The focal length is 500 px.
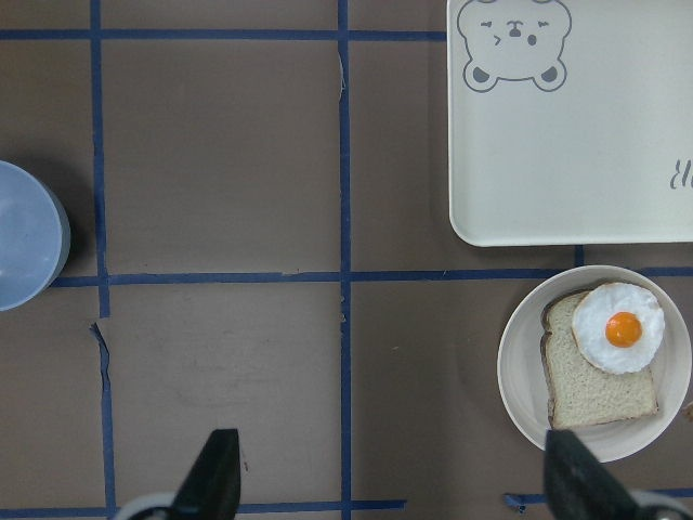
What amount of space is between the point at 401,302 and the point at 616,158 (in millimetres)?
263

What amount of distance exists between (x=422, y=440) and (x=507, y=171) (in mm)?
287

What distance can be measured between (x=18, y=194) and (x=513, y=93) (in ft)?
1.597

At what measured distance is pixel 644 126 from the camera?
508 mm

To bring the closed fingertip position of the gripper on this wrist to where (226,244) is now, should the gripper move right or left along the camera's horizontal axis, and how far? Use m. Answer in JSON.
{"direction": "left", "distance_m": 0.134}

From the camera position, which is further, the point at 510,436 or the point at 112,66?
the point at 510,436

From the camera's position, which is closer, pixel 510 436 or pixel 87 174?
pixel 87 174

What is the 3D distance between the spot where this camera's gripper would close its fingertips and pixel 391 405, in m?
0.365

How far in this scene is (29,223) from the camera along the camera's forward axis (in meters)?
0.479

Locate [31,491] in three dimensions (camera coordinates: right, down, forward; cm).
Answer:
(-31.8, 23.0, 50.0)

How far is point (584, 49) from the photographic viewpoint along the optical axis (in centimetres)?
50.2

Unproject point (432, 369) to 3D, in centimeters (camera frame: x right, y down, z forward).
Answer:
(8.5, 11.0, 51.3)

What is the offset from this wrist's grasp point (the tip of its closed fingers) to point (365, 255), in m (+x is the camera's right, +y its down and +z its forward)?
(0.004, -0.064, 0.344)

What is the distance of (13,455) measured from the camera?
49.8cm

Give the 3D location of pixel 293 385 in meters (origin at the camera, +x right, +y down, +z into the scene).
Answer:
(-0.056, 0.124, 0.507)

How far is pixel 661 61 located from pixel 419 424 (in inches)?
17.42

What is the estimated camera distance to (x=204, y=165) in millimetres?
493

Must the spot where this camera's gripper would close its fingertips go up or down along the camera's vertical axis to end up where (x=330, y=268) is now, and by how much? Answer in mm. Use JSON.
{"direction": "up", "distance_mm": 51}

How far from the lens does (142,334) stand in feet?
1.634

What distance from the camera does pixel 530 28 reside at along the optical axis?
499 millimetres

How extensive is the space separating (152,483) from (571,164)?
53.2 cm

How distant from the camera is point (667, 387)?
507 millimetres

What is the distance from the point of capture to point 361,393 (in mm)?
511

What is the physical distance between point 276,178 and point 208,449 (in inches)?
15.35
